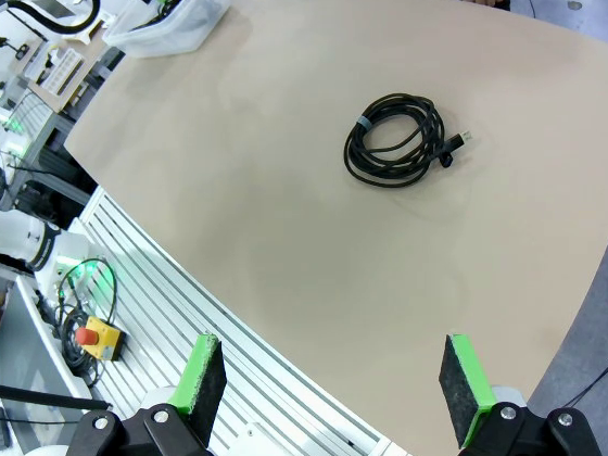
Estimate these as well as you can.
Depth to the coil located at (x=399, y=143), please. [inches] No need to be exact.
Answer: 19 inches
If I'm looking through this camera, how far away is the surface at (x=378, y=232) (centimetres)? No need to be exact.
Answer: 46 centimetres
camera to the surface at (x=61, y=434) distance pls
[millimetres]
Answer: 711 millimetres
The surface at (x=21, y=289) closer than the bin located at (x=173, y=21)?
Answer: no
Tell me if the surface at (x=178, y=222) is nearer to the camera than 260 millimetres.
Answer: no
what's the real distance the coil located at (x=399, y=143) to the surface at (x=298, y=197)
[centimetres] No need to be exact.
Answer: 15 centimetres
